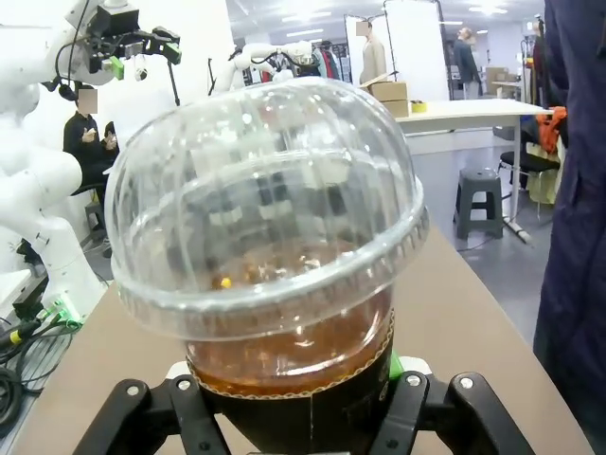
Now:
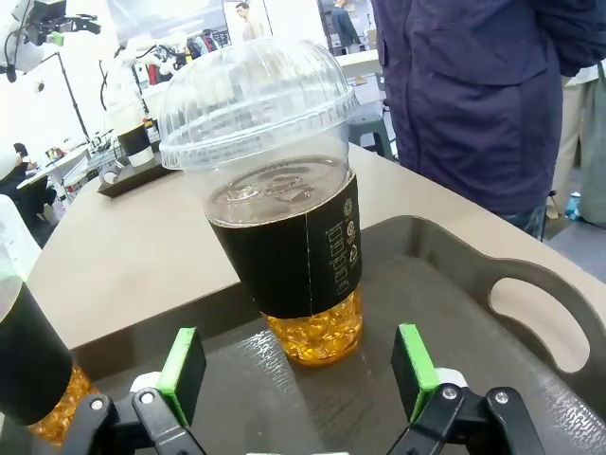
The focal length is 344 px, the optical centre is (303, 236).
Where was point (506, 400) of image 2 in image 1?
on the gripper
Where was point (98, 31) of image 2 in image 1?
[176, 60]
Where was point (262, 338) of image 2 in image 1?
out of view
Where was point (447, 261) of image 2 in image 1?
out of view
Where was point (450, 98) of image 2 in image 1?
out of view
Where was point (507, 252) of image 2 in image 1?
out of view
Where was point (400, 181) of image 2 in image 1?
[550, 429]
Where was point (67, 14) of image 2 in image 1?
[141, 28]
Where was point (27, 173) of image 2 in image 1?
[117, 159]
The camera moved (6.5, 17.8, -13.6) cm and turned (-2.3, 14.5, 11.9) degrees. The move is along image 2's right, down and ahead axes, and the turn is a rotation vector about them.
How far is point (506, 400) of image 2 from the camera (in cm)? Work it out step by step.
Same point in image 1: it moves with the camera, so can't triangulate
Depth ≈ 7.9 cm
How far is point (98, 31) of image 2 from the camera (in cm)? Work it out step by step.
Same point in image 1: (176, 60)
Lens distortion: too large to triangulate
Depth ≈ 49.6 cm
